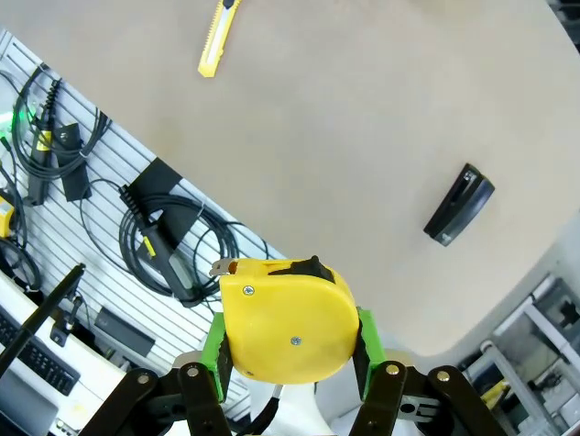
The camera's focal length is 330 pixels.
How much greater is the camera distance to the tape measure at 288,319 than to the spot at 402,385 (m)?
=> About 0.032 meters.
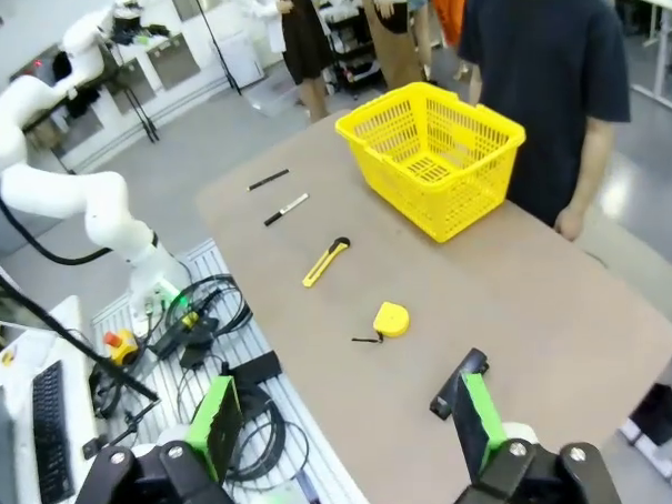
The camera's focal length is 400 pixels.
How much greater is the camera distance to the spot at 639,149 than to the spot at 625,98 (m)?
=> About 1.438 meters.
